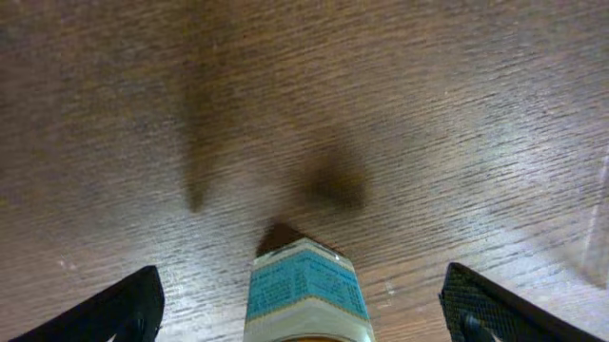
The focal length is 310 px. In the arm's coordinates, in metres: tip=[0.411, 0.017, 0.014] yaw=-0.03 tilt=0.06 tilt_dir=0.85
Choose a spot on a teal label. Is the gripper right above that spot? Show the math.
Teal label: pixel (303, 275)
Going straight down, the gripper lands at: (302, 281)
Offset right in the image ≈ 0.000 m
Offset up in the image ≈ 0.001 m
Image right, in the arm's axes = (cos(yaw), sin(yaw)) = (cos(-0.03), sin(-0.03)) = (1.000, -0.030)
Image up, in the arm's axes = (-sin(yaw), cos(yaw)) = (0.030, 1.000)
Move = offset right × image right + offset up × image up = 0.000 × (1.000, -0.030) + 0.001 × (0.030, 1.000) = (0.000, 0.001) m
Goal = tip + move = (0.411, 0.017) + (0.000, 0.001) = (0.411, 0.018) m
Length of the move = √(0.000² + 0.001²) = 0.001 m
Lined up (within 0.02 m)? 0.001 < 0.02, so yes
